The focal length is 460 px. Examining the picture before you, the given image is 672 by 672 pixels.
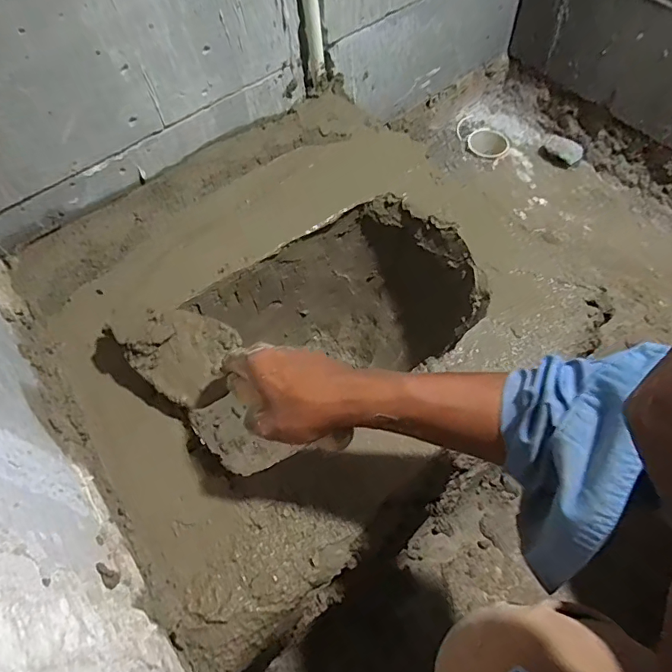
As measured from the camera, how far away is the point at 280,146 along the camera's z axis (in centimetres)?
71.4

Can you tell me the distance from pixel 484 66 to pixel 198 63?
67.6 centimetres

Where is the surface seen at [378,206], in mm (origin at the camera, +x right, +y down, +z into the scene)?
(61, -185, 663)

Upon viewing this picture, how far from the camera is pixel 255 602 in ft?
1.308

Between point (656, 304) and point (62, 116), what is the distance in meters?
0.949

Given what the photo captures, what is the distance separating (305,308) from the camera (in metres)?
0.740

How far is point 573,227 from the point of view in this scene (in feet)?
2.988

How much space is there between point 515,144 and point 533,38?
7.82 inches

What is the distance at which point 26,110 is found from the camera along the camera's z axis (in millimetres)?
527

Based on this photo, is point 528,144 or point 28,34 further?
point 528,144

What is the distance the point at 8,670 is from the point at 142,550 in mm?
222

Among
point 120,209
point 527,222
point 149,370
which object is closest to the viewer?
point 149,370

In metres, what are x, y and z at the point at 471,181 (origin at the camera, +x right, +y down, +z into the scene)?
(0.284, -0.326, 0.977)

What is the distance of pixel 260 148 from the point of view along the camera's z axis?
716 mm

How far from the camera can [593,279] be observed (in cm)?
55.9

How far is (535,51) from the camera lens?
95.0 centimetres

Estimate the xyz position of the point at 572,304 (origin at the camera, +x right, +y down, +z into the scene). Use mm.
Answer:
(279, -37, 548)

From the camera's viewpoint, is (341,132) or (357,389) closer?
(357,389)

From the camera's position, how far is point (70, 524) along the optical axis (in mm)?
366

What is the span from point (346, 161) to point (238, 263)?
236 millimetres

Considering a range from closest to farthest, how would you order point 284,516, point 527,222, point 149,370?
point 284,516 → point 149,370 → point 527,222

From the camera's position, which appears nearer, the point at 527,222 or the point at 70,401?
the point at 70,401

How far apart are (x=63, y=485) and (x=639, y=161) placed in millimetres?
1075
